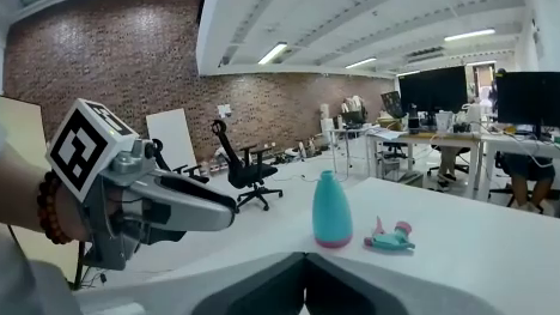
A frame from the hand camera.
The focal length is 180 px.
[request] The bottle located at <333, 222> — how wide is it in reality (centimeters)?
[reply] 6.5 cm.
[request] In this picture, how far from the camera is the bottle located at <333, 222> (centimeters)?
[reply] 30.9 cm.
